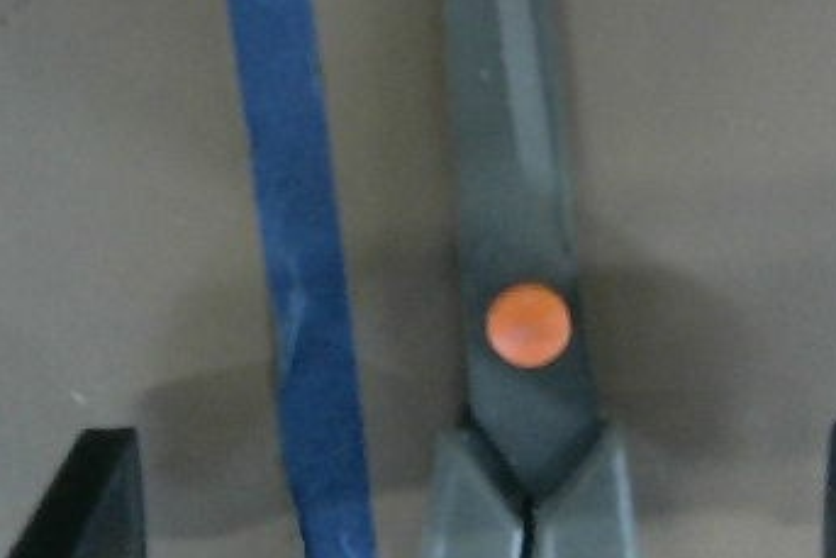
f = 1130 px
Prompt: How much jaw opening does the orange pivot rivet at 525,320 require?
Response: Measured across, the orange pivot rivet at 525,320 comes to 10 millimetres.

